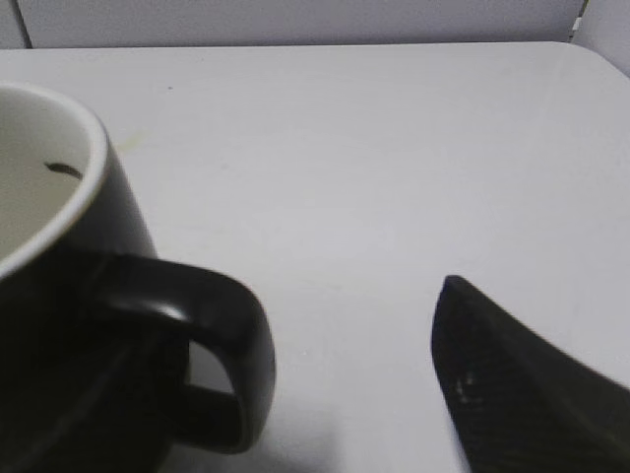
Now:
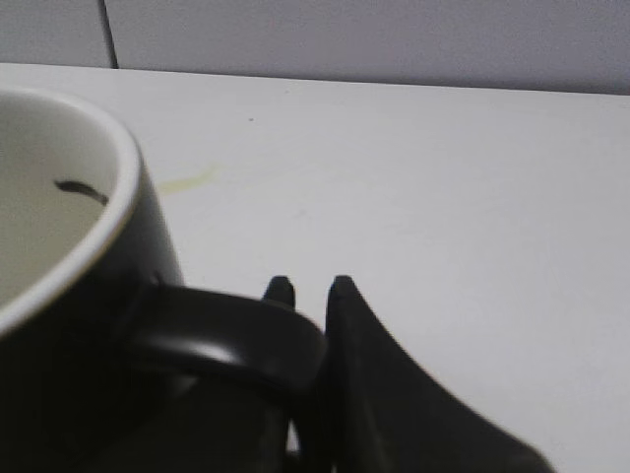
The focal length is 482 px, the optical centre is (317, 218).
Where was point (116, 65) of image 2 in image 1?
[30, 45]
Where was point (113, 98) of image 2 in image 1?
[32, 77]
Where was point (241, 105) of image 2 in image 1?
[158, 75]
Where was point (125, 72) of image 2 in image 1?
[40, 51]
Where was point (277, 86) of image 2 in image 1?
[190, 55]
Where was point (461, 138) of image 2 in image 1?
[356, 90]
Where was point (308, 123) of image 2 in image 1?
[222, 87]
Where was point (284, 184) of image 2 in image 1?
[204, 142]
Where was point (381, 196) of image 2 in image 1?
[289, 145]
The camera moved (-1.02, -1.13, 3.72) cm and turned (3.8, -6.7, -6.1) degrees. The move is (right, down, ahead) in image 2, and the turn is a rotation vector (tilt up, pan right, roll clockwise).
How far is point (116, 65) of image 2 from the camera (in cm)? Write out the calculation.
Same point in image 1: (30, 45)
Lens distortion: small
Without the rotation = (30, 45) rotated by (-3.8, 6.7, 6.1) degrees = (123, 65)
Shift in x = 123 - 116 = 7 px, too small to triangulate
Estimated depth ~ 31.2 cm
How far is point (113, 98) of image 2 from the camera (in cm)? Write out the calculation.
Same point in image 1: (32, 77)
Lens distortion: small
Without the rotation = (32, 77) rotated by (-3.8, 6.7, 6.1) degrees = (121, 94)
Shift in x = 121 - 113 = 8 px, too small to triangulate
Estimated depth ~ 27.0 cm
